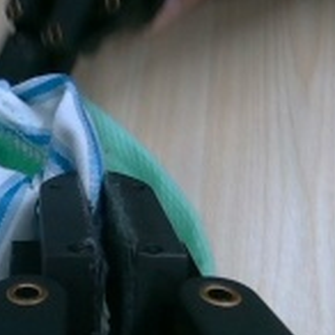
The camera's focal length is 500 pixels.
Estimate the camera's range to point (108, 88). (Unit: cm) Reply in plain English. Somewhere near 21.4 cm.
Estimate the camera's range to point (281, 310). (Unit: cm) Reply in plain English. Somewhere near 17.5 cm.
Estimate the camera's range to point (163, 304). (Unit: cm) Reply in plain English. Somewhere near 7.8 cm.
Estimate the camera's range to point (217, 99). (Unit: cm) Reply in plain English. Somewhere near 21.9 cm.
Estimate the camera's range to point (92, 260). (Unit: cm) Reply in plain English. Somewhere near 7.7 cm.
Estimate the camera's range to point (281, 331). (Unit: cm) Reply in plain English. Somewhere near 6.7 cm.
